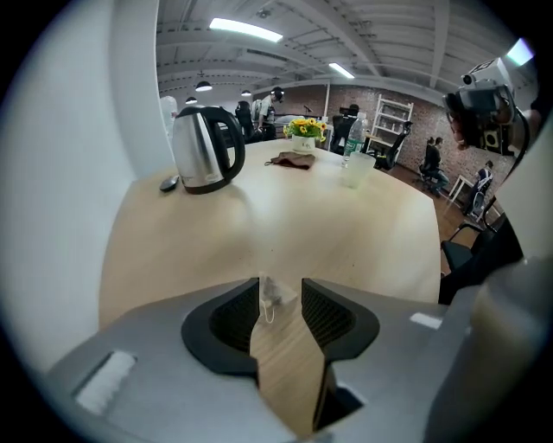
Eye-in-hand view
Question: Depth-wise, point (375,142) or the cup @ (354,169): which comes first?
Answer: The cup @ (354,169).

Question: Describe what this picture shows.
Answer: A gripper with black fingers is at the edge of a pale wooden table holding a silver and black kettle, a pot of yellow flowers, a brown cloth, a bottle and a clear cup, with people in a large room behind.

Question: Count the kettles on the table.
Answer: There is one kettle on the table.

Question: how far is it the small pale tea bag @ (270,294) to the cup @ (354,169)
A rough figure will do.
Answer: 380 millimetres.

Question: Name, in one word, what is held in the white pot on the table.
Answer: Flowers

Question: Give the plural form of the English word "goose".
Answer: The plural of "goose" is "geese".

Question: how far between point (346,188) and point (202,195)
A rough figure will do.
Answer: 416 millimetres.

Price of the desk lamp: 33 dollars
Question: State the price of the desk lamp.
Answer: The desk lamp costs 33 dollars.

